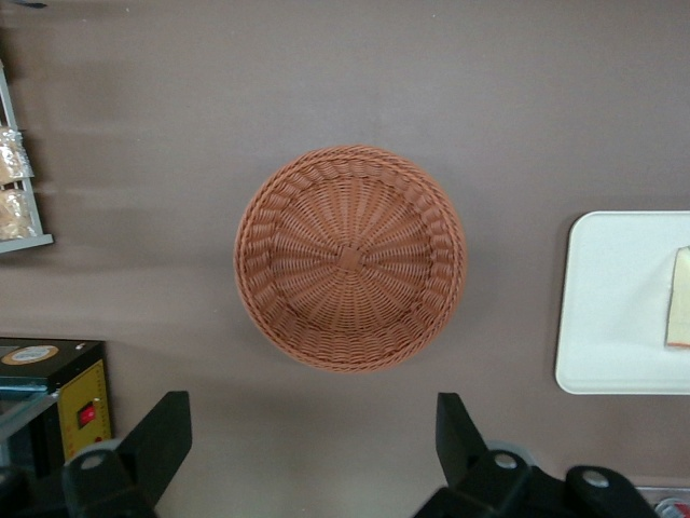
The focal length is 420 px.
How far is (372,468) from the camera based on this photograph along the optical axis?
25.61 inches

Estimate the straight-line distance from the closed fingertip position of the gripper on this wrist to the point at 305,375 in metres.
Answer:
0.474

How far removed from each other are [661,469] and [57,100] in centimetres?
101.5

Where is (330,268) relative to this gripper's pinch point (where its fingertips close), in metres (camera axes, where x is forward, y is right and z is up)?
(0.409, -0.012, 0.048)

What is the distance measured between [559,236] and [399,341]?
0.854 ft

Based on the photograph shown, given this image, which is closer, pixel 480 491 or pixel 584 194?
pixel 480 491

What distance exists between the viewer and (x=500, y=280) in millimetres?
583

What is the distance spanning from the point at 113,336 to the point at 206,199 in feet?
0.833

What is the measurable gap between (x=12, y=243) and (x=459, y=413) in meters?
0.608

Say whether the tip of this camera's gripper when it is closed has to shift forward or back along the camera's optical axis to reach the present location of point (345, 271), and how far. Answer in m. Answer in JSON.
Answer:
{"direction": "forward", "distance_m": 0.408}

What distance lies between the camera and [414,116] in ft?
1.774

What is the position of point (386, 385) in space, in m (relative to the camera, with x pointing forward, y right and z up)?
(0.621, 0.057, -0.180)

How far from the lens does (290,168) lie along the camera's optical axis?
1.656 ft

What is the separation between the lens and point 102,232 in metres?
0.586

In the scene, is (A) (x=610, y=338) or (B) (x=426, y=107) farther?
(A) (x=610, y=338)

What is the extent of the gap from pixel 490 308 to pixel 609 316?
6.65 inches

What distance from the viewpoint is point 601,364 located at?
0.601 m

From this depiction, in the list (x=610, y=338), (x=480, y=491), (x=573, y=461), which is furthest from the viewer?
(x=573, y=461)

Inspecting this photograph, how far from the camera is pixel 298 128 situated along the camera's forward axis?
0.548m

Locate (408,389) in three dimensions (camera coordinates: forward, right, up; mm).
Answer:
(621, 89, -185)

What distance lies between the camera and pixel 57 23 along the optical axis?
53.2 cm

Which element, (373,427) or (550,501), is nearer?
(550,501)

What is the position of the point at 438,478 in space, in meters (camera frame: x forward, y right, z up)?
(0.650, 0.141, -0.334)

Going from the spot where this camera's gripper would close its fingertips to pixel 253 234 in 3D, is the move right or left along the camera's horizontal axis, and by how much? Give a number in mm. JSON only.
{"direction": "left", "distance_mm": 108}

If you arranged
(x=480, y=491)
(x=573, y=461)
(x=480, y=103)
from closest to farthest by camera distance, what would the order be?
1. (x=480, y=491)
2. (x=480, y=103)
3. (x=573, y=461)

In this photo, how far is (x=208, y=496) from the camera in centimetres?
67.0

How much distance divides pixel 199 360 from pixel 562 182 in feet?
1.868
